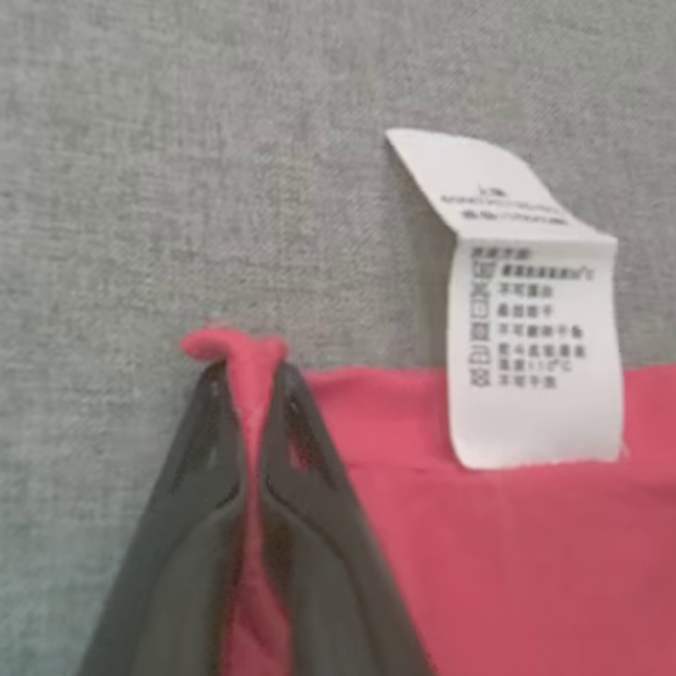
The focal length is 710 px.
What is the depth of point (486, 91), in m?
0.133
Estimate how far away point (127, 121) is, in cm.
10.6
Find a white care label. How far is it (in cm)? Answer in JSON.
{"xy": [534, 343], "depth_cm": 10.2}
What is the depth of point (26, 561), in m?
0.084
